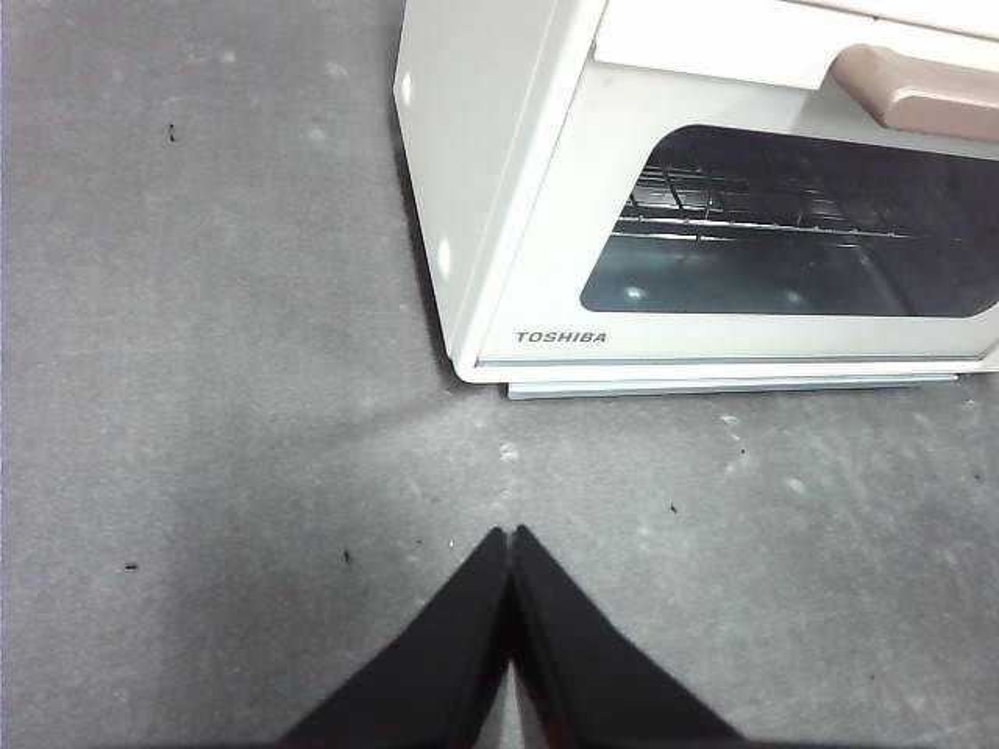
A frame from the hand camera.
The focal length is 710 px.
Verify: TCP axis passes within 2.3cm of the oven.

Nope.

how far do the fingers have to go forward to get to the oven
No need to be exact.

15cm.

